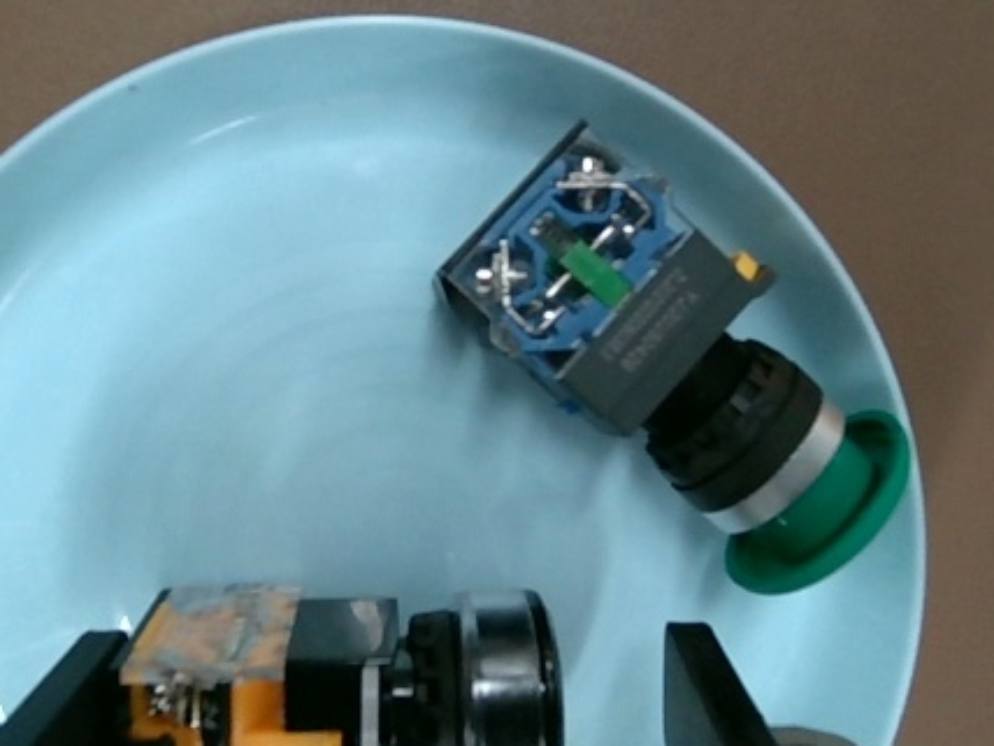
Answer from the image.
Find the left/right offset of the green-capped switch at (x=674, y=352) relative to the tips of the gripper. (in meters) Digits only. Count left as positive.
-0.044
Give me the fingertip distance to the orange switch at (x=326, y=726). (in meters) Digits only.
0.036
